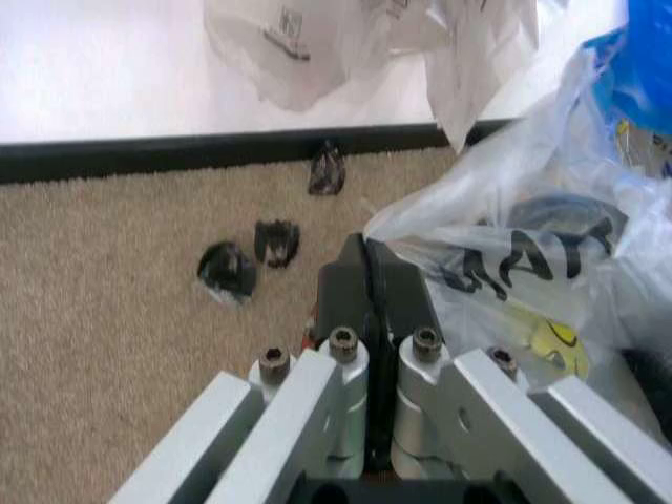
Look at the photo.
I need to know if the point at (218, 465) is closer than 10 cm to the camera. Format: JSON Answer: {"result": true}
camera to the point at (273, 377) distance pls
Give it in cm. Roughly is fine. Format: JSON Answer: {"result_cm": 8}
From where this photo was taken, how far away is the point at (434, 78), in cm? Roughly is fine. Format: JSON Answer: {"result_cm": 39}
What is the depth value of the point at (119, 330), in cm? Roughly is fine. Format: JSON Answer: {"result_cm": 39}
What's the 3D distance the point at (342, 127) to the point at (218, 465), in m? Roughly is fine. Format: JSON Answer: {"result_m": 0.49}
